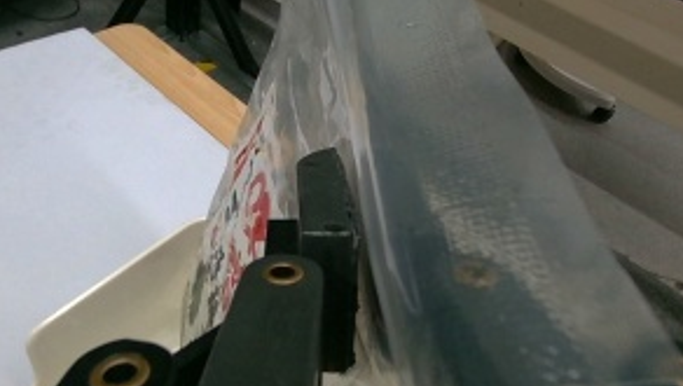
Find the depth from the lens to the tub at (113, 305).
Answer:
~27.4 centimeters
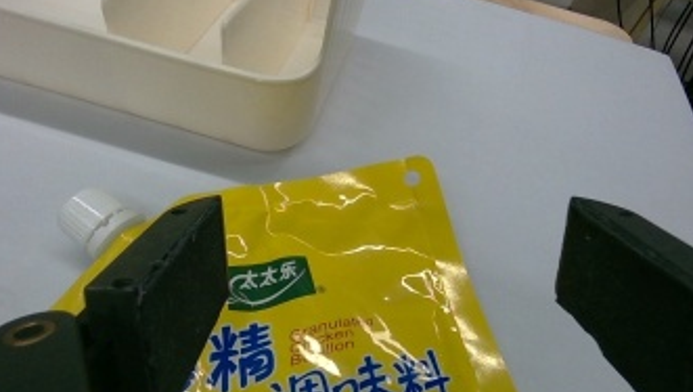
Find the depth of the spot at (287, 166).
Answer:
~21.2 centimeters
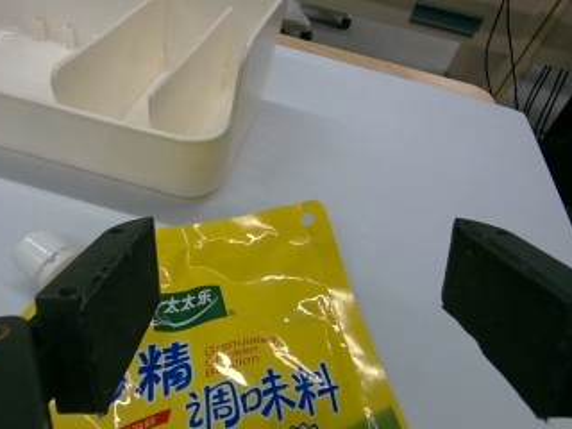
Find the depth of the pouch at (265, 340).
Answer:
~16.2 centimeters
